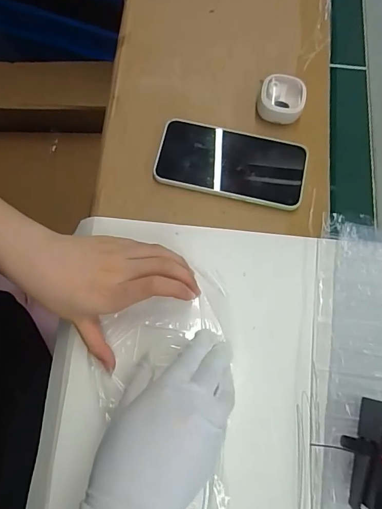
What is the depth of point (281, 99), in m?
0.405
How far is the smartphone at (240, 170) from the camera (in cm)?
40.7
